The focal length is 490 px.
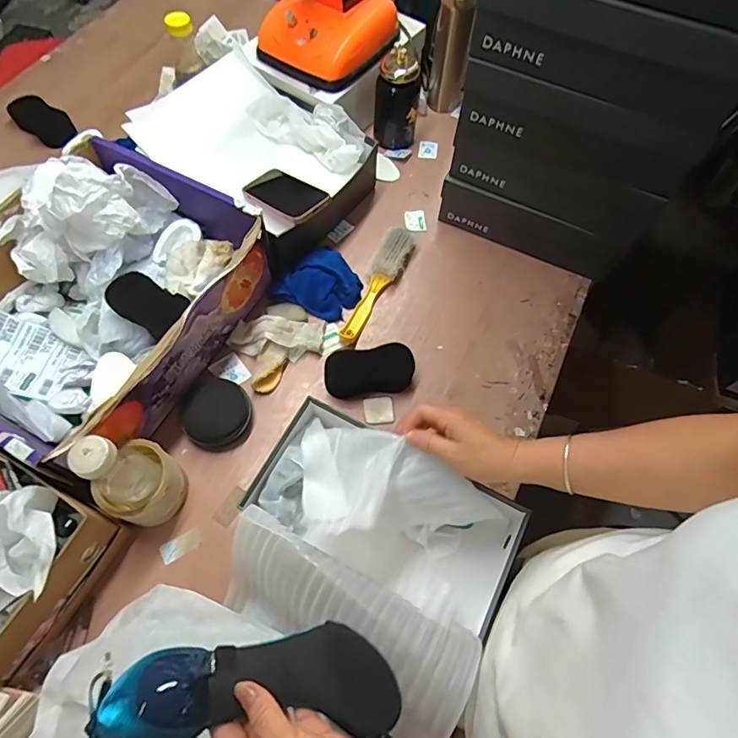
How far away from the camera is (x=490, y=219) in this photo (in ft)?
2.62

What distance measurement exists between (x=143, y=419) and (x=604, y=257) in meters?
0.71

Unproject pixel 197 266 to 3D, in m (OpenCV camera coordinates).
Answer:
(-0.245, -0.146, 0.696)

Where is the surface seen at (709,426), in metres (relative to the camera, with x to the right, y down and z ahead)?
(0.287, 0.049, 0.411)

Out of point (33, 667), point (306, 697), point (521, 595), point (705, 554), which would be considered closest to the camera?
point (705, 554)

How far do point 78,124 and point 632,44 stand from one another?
3.142 feet

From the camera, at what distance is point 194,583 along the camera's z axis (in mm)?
588

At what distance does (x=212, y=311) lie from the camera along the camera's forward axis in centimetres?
64.2

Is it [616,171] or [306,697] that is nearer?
[306,697]

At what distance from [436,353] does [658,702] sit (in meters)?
0.53

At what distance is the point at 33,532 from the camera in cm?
48.3

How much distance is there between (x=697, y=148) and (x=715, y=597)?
0.54 m

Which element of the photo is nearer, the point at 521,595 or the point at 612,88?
the point at 521,595

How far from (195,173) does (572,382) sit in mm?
860

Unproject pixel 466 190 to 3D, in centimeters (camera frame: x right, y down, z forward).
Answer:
(15.4, -28.2, 77.1)

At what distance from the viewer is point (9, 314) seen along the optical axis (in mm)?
670

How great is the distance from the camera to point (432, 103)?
3.213 ft

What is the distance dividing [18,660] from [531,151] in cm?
85.2

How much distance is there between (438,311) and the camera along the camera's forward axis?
2.534 ft

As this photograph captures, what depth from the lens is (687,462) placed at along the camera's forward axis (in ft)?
1.35

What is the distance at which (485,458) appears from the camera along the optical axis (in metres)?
0.49

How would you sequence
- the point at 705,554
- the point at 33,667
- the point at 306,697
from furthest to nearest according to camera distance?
1. the point at 33,667
2. the point at 306,697
3. the point at 705,554
